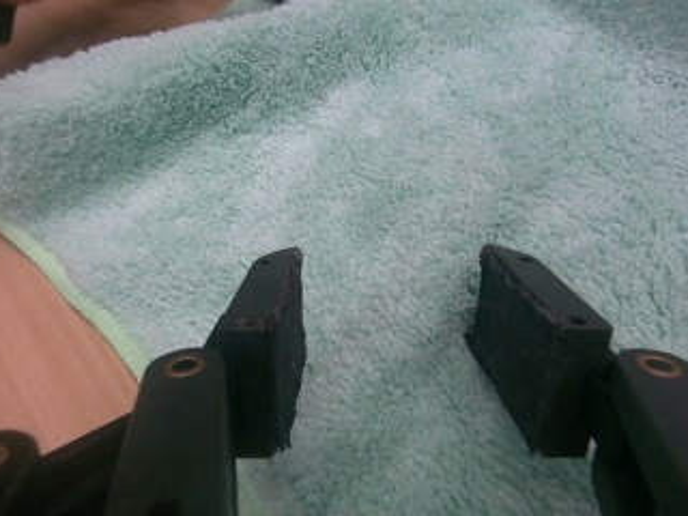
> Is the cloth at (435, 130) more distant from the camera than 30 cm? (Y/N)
N
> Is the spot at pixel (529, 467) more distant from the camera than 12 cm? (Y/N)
N
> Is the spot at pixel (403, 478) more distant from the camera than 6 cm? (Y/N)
Y
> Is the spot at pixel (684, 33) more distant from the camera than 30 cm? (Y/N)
N
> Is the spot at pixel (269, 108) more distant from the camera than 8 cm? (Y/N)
Y
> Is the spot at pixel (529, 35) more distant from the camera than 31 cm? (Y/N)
N
